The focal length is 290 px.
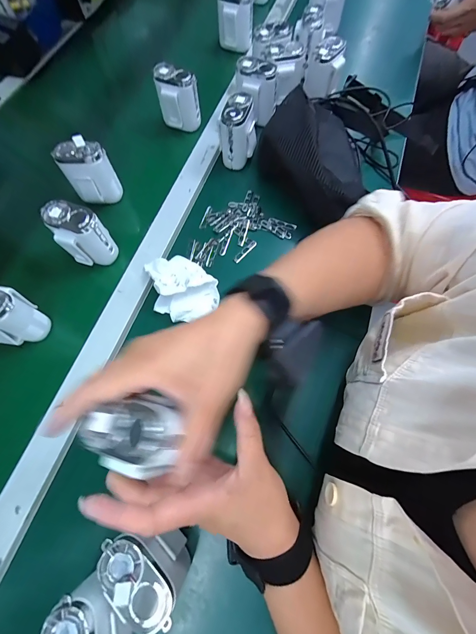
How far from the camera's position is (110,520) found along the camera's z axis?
0.18 meters

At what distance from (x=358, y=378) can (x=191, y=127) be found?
0.51 meters

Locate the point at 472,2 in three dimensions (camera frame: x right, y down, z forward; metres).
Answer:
(0.432, -0.579, 0.539)

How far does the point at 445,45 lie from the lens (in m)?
0.76

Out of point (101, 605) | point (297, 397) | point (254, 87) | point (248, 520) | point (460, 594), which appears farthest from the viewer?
point (254, 87)

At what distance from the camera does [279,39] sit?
49.3cm

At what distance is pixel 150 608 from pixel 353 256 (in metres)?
0.33

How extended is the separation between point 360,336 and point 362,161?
1.068 feet

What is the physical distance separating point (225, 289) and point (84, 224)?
19.4cm

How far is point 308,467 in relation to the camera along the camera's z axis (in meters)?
0.32

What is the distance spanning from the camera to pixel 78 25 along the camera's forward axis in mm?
661

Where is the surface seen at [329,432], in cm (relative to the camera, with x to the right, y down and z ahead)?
(10.6, 13.2, 33.7)

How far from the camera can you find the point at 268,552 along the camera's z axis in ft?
0.71

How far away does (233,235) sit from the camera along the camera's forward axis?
441 mm

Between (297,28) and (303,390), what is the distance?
2.046 feet

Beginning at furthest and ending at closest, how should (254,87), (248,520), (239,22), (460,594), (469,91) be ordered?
1. (469,91)
2. (239,22)
3. (254,87)
4. (248,520)
5. (460,594)

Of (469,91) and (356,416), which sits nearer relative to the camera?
(356,416)

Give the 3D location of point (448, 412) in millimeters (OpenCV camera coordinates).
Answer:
(131, 59, 182)

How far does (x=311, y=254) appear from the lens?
28.0 cm

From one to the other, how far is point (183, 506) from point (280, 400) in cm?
17.5

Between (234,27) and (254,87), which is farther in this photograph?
(234,27)

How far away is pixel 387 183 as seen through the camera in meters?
0.48
